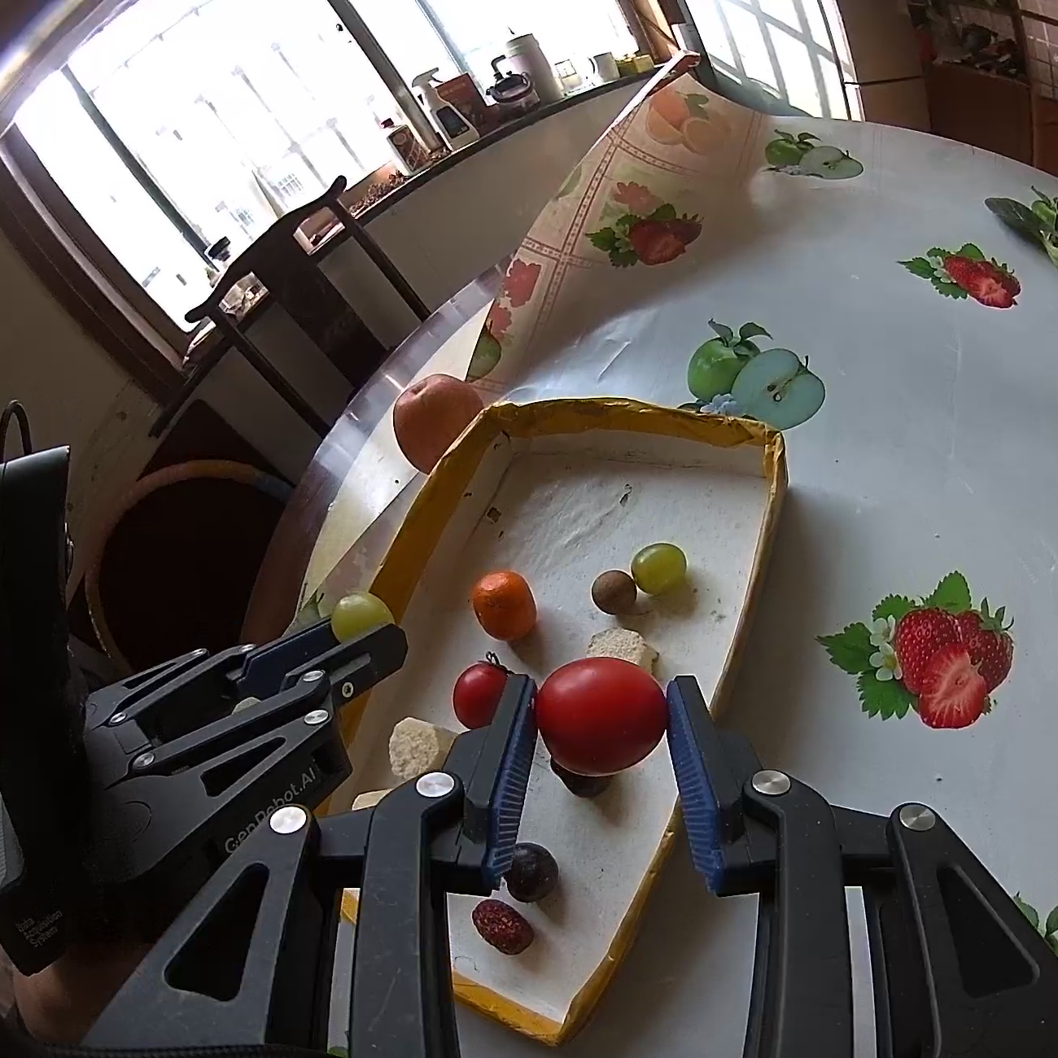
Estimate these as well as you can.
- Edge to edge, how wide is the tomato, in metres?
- 0.031 m.
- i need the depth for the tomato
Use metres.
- 0.110 m.
